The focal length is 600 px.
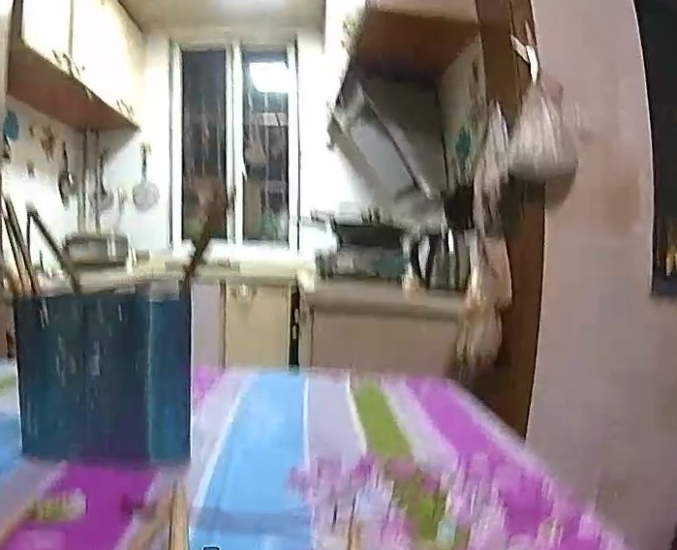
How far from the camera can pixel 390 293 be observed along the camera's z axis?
180.0 centimetres

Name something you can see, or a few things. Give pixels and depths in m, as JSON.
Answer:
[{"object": "cloth", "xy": [274, 430], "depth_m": 0.549}]

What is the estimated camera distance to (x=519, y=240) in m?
1.512

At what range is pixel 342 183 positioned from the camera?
360.5cm

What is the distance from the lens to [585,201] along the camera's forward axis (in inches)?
57.74

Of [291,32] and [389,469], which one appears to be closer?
[389,469]

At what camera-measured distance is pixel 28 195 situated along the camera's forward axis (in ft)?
8.711

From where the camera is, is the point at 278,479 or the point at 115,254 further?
the point at 115,254

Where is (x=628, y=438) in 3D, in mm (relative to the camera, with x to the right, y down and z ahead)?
(841, 392, 1505)

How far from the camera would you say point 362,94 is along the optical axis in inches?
91.44

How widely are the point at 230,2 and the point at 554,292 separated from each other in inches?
100.39

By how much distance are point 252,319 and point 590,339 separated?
6.513 ft

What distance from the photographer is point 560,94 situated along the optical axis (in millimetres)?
1405

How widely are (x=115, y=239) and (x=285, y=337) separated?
1073 mm

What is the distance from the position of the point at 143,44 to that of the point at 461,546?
368.4cm

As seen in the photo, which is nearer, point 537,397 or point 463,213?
point 537,397

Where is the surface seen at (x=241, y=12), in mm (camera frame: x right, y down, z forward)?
(-466, -1579, 3288)

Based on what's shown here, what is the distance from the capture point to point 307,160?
365.1cm
